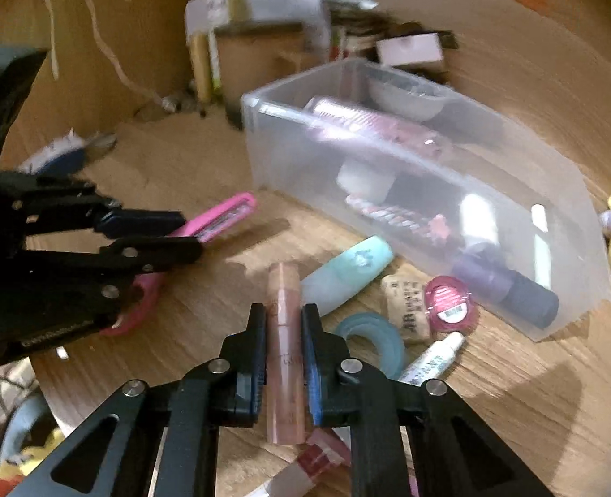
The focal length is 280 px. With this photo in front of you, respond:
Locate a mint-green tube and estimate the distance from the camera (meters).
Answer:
[344,275], 0.152 meters

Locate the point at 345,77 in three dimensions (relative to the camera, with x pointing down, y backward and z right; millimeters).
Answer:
(-165, -230, 42)

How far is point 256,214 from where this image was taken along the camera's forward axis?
0.641ft

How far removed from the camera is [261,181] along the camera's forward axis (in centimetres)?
20.8

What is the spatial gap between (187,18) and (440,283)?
0.42m

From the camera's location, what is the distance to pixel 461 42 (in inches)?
9.01

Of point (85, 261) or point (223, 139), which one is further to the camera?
point (223, 139)

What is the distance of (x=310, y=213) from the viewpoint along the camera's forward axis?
198 mm

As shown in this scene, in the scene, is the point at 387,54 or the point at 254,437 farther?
the point at 387,54

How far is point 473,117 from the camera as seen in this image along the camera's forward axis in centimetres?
20.2

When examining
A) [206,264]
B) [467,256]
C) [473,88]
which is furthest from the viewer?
[473,88]

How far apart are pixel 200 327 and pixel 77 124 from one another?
33.6 cm

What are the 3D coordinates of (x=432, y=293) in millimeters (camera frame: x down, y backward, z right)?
(27, -149, 75)

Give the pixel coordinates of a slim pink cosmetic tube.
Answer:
[285,351]

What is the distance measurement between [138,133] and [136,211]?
0.712 ft

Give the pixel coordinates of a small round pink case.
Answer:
(449, 304)

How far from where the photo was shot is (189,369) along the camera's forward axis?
0.412ft

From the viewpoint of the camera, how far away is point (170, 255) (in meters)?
0.13

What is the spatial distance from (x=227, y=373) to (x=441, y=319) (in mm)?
119

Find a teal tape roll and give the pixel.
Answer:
[371, 342]

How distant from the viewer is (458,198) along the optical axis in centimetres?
11.9
